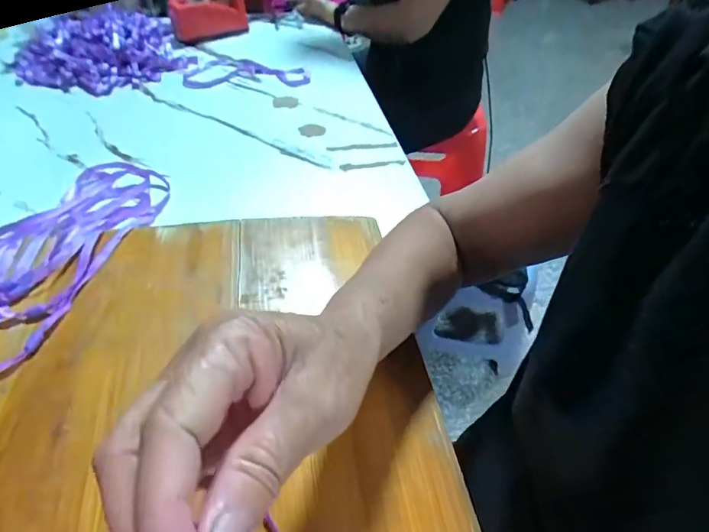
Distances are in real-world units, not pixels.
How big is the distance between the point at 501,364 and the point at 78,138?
3.465 ft

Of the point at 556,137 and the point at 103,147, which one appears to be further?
the point at 103,147

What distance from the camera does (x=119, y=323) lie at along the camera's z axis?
1.125 feet

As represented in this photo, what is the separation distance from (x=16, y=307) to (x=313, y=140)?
42.6 centimetres

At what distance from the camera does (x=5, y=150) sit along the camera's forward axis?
1.935 ft

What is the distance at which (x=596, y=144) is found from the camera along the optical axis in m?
0.315

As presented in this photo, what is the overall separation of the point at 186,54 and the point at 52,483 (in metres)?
0.804

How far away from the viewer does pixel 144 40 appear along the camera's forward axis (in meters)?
0.818

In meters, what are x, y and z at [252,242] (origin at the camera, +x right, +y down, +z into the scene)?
(-0.097, -0.022, 0.415)

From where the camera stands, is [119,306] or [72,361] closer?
[72,361]

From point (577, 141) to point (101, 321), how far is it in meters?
0.381

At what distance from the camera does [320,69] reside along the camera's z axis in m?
0.843

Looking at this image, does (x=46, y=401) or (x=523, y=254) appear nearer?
(x=46, y=401)

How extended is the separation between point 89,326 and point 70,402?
0.068m

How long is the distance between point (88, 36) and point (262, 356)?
89.6 cm

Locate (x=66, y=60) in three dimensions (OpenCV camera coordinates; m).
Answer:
(-0.503, -0.357, 0.740)

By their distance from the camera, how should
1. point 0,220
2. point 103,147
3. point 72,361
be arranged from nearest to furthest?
point 72,361 → point 0,220 → point 103,147

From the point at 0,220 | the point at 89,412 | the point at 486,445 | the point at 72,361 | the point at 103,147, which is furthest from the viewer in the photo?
the point at 103,147

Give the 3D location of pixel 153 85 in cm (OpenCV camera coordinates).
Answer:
(-34.4, -30.8, 73.8)

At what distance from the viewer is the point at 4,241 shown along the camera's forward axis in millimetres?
403

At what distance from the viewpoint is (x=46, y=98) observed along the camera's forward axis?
70.0cm

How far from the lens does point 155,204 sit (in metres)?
0.510

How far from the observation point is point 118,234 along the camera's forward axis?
41.9 centimetres
